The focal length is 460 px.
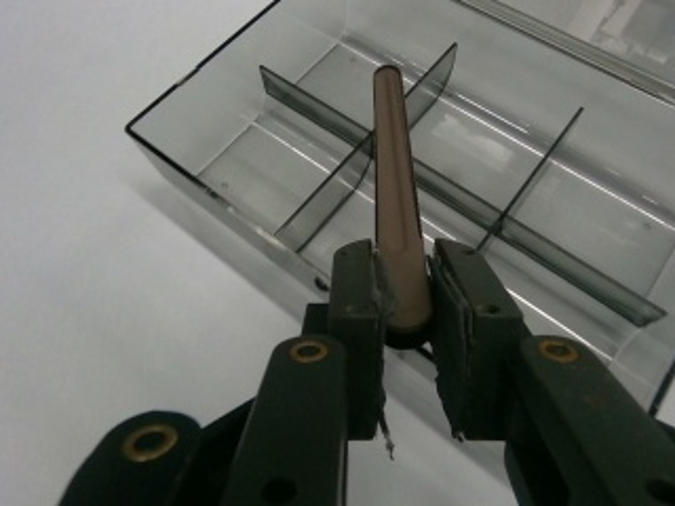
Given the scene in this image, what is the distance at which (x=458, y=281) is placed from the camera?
8.4 cm

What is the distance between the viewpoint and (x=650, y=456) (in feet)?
0.16

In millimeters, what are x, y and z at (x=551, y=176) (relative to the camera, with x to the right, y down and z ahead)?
(90, -32, 188)

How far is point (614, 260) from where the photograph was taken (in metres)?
0.17

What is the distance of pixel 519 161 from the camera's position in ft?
0.63

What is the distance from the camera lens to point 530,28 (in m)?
0.17

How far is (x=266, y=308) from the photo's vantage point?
0.18 m

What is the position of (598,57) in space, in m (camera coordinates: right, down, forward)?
(0.094, -0.071, 0.159)

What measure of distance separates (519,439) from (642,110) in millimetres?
190

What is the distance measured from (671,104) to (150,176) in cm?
20.8

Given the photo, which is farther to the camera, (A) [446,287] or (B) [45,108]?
(B) [45,108]

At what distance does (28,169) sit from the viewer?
0.711ft

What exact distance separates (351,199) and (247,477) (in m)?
0.15

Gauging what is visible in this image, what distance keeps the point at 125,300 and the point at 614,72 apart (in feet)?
0.67

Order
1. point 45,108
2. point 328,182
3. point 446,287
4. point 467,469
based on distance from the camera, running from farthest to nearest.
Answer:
point 45,108 → point 328,182 → point 467,469 → point 446,287

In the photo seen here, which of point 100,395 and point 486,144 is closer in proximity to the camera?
point 100,395

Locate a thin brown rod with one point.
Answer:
(395,180)

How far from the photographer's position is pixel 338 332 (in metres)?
0.08
